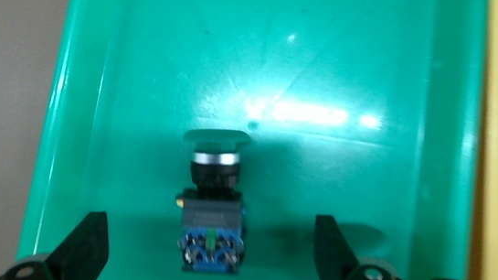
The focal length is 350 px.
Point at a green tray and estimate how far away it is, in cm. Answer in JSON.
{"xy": [301, 11], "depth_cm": 23.4}
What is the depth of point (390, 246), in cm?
21.3
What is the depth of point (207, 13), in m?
0.239
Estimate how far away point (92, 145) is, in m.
0.233
